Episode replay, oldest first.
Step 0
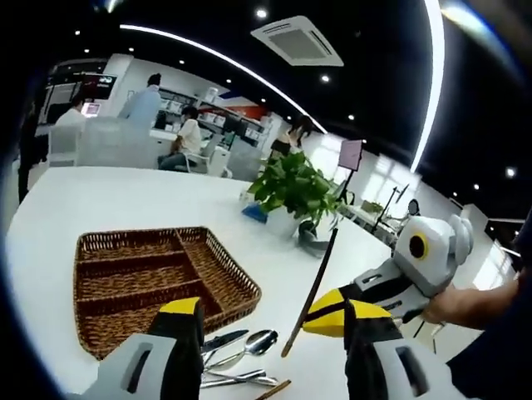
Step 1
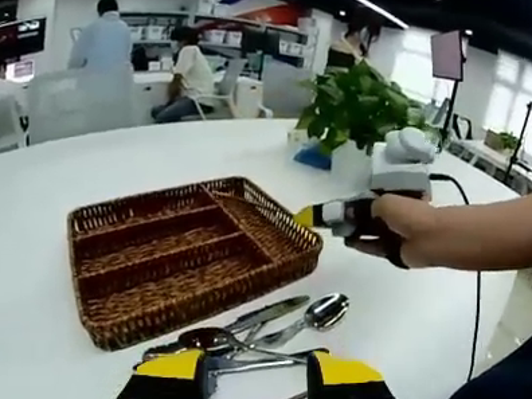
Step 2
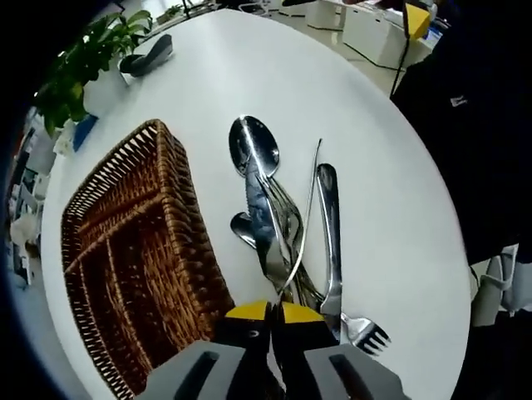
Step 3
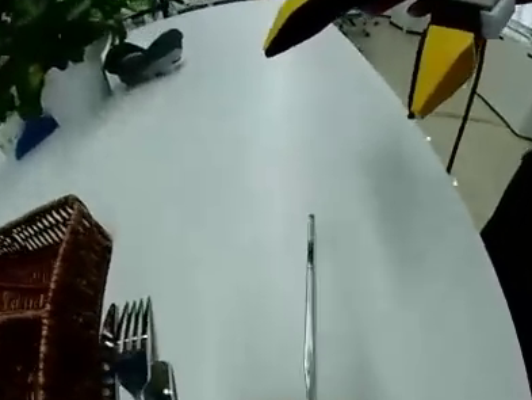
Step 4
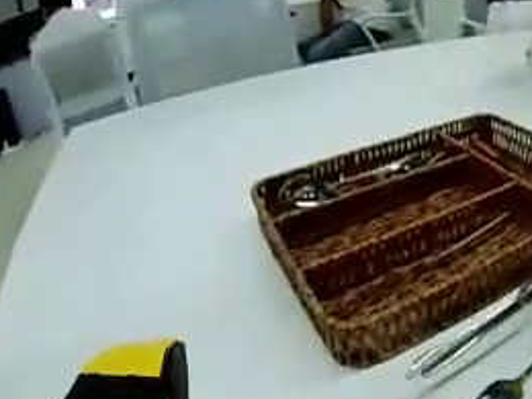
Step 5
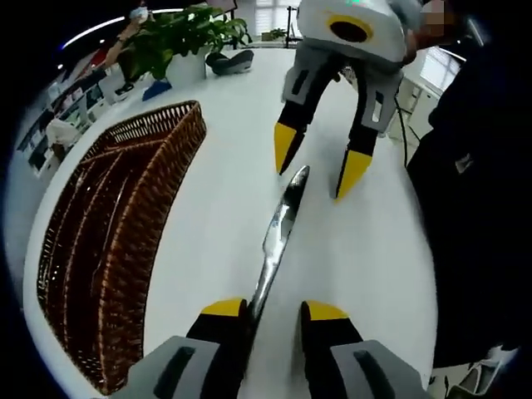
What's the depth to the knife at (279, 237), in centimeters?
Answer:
14 cm
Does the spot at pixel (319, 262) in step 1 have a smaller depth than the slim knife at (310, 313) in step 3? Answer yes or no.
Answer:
no
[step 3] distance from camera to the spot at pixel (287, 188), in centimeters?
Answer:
23 cm
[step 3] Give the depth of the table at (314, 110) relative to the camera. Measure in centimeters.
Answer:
31 cm
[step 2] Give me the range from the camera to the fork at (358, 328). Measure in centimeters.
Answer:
12 cm
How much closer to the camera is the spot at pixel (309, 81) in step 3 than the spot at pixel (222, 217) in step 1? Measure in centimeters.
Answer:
10 cm
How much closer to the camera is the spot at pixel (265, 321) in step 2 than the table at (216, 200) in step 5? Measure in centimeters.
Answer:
9 cm
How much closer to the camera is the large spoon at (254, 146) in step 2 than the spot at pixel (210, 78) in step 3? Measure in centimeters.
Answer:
27 cm
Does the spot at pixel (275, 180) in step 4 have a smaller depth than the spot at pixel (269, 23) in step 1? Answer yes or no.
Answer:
yes
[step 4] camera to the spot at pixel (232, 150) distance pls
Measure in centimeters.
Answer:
72 cm
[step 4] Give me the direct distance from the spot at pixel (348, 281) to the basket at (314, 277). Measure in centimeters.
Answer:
4 cm
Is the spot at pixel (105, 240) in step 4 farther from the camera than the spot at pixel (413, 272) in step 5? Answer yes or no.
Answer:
yes
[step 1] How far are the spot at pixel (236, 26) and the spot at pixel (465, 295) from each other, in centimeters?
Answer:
525 cm
